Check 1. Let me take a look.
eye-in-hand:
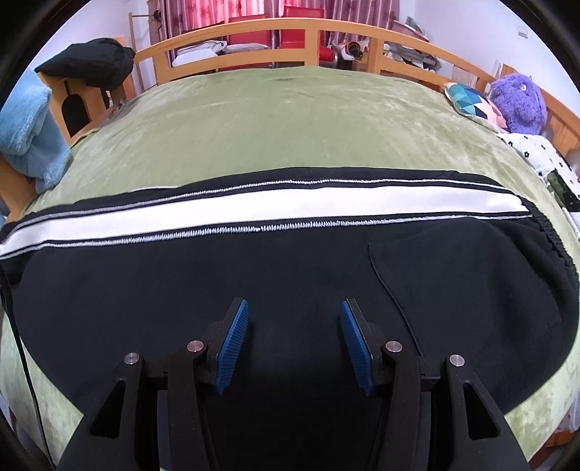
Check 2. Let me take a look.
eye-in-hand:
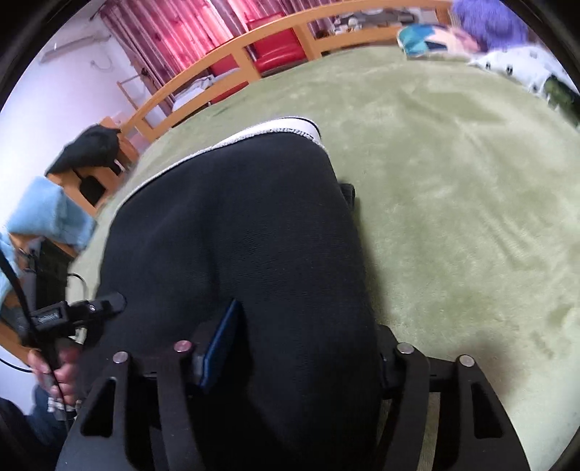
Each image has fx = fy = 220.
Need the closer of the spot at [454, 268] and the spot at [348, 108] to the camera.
The spot at [454, 268] is closer to the camera.
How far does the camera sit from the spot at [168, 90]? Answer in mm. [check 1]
It's roughly 627 mm from the lens.
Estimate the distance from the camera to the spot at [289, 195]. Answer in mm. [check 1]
Somewhere near 193 mm.
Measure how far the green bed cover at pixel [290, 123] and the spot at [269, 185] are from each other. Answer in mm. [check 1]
Roughly 252 mm.
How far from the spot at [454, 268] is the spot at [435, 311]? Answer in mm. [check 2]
It's about 32 mm.
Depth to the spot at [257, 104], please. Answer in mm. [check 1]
I'd estimate 449 mm.
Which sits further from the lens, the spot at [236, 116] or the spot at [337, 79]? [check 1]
The spot at [337, 79] sits farther back.
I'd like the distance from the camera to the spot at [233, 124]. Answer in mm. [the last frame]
Estimated at 504 mm.
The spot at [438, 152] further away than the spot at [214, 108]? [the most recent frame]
No
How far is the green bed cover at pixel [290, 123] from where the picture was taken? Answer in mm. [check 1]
Looks like 376 mm.
